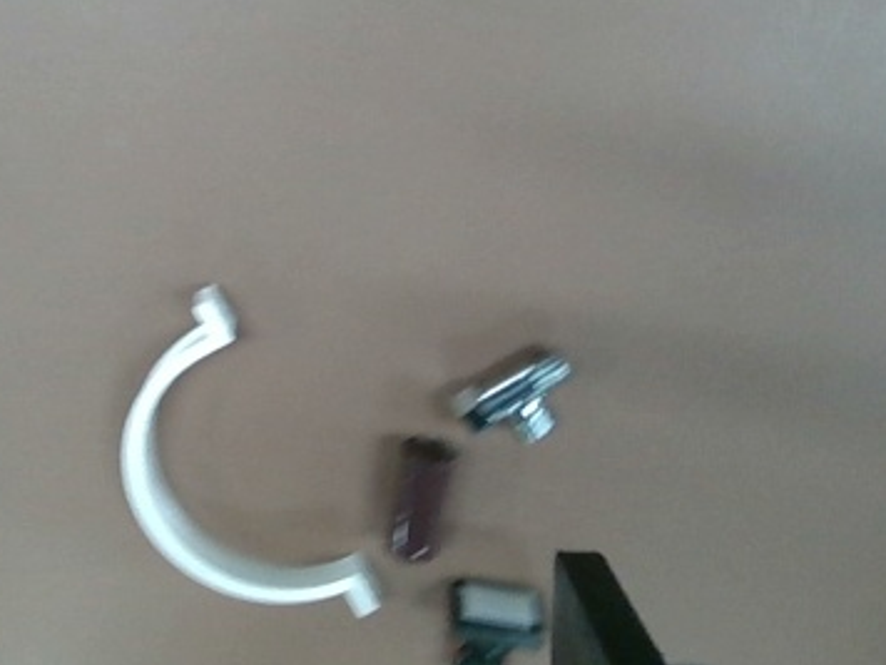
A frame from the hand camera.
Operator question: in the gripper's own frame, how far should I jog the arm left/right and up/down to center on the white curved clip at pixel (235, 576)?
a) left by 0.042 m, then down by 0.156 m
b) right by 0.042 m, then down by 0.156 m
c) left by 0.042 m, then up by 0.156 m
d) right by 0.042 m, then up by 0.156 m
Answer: a)
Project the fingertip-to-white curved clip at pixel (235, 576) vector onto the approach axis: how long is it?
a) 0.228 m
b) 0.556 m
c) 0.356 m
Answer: c)
